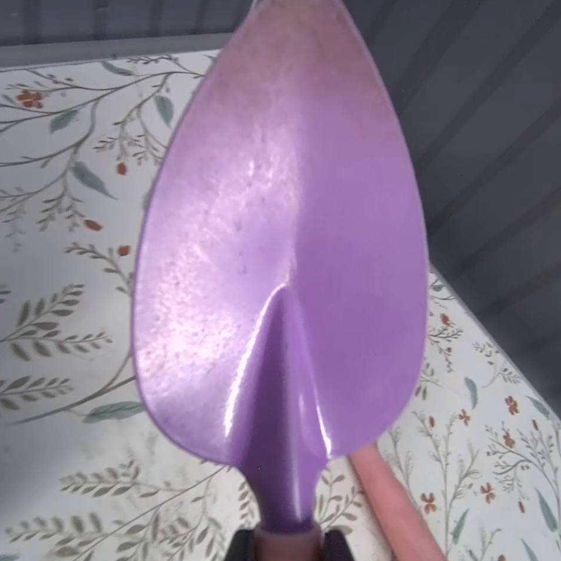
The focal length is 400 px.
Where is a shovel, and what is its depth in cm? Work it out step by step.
Pixel: (281, 301)
Endpoints: (133, 320), (425, 324)
Apparent size = √((425 - 133)² + (324 - 320)²) = 292 px
Actual size ≈ 6.2 cm
Distance from the camera = focal length × actual size / apparent size = 400 × 6.2 / 292 = 8.5 cm
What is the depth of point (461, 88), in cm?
37.2
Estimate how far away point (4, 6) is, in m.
0.28
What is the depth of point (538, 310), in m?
0.42
